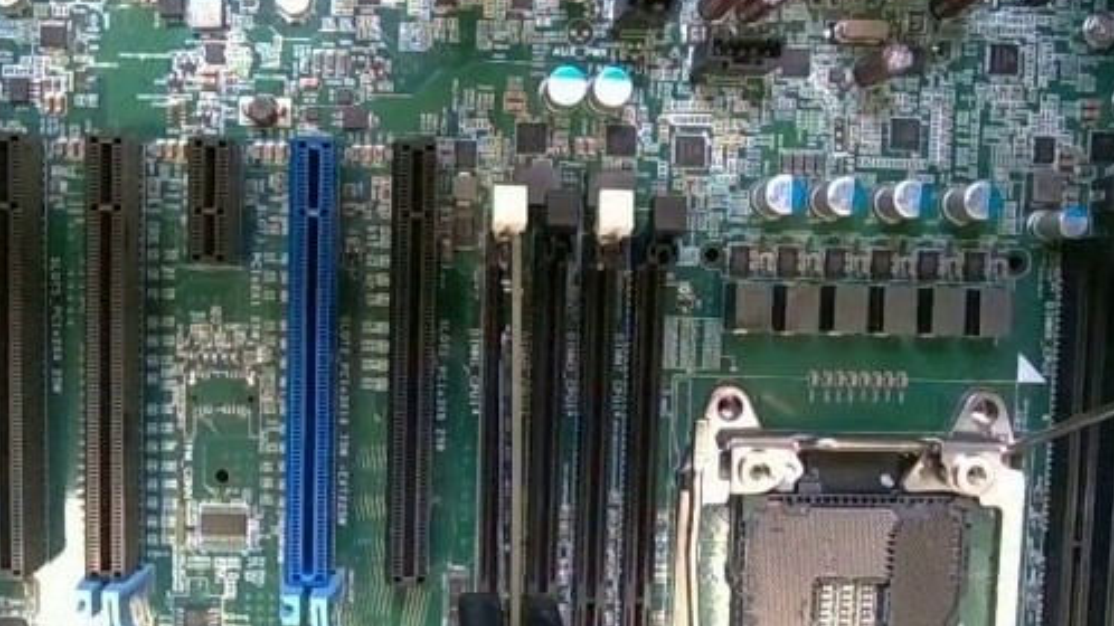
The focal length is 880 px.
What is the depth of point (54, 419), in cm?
18.4
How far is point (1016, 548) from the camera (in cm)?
19.0
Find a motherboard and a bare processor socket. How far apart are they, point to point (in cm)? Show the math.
Motherboard: at (242, 410), depth: about 18.6 cm
Bare processor socket: at (848, 611), depth: about 18.9 cm
Offset across the image: about 13.7 cm
Depth offset = 18.9 - 18.6 = 0.3 cm
Total distance = sqrt(offset across the image^2 + depth offset^2) = sqrt(13.7^2 + 0.3^2) = 13.7 cm
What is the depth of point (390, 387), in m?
0.181
